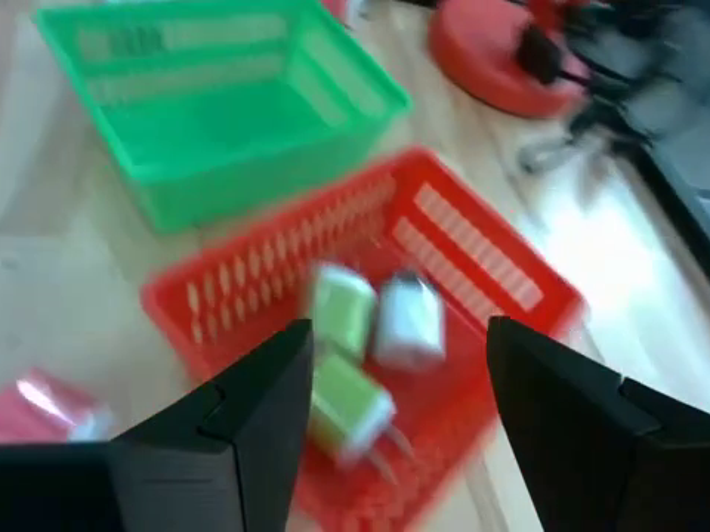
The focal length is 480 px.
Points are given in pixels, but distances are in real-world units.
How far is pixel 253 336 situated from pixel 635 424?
7.00 inches

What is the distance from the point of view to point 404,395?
224 mm

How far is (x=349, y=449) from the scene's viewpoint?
181 millimetres

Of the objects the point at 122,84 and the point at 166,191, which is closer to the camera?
the point at 166,191

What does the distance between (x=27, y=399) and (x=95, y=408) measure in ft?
0.066

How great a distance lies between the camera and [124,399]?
0.628 feet

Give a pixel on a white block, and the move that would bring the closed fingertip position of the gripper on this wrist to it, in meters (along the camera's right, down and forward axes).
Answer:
[411,321], offset (0.011, 0.006, 0.101)

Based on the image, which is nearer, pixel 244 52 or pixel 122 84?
pixel 122 84

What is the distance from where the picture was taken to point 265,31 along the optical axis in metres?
0.293

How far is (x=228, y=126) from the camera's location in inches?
11.31

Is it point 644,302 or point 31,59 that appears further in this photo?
point 644,302

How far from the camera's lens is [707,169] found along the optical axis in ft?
7.168

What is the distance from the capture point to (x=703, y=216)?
0.362 m

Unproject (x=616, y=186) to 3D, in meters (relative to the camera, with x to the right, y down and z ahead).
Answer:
(0.210, -0.063, 0.379)

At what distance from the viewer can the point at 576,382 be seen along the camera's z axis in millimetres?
72

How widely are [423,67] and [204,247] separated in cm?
25.2

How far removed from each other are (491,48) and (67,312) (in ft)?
1.167

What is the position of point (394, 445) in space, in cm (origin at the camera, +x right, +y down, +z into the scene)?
(1.7, 7.8, 20.8)
